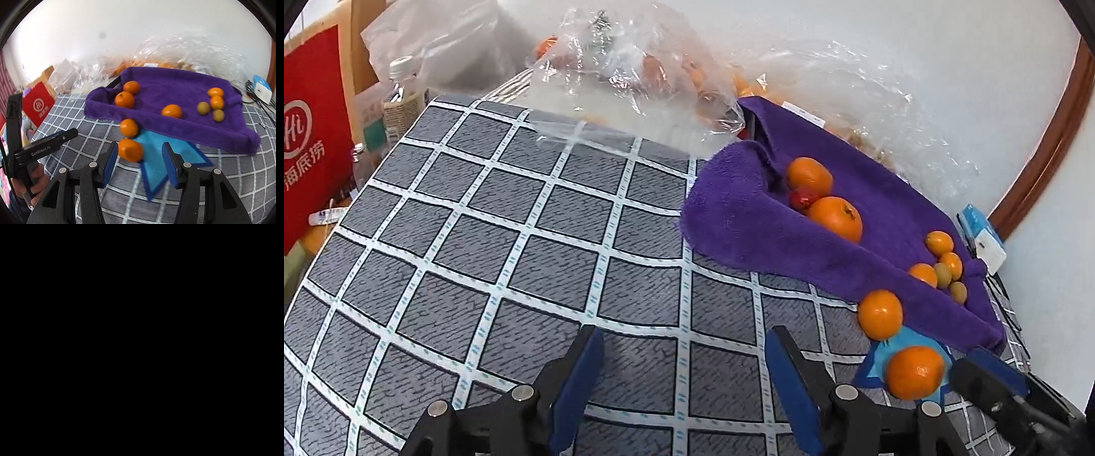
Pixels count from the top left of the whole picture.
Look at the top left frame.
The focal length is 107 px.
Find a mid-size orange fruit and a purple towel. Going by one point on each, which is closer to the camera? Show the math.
Mid-size orange fruit: pixel (171, 111), depth ≈ 17.6 cm
Purple towel: pixel (172, 89), depth ≈ 26.4 cm
Depths: 17.6 < 26.4
Answer: mid-size orange fruit
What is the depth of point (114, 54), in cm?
44.6
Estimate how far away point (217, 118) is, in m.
0.163
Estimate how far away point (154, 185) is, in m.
0.124
